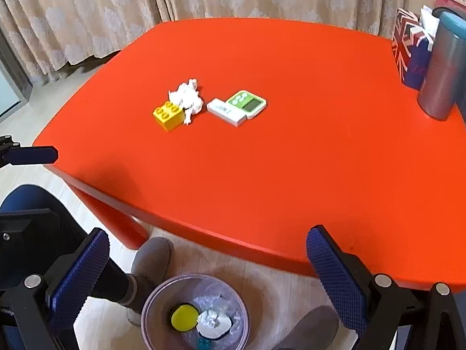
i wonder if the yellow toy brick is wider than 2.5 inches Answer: no
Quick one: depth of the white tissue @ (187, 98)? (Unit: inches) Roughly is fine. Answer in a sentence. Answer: The photo places the white tissue @ (187, 98) at a depth of 13 inches.
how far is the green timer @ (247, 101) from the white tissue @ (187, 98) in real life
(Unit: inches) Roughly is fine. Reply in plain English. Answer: Straight-line distance, the white tissue @ (187, 98) to the green timer @ (247, 101): 3 inches.
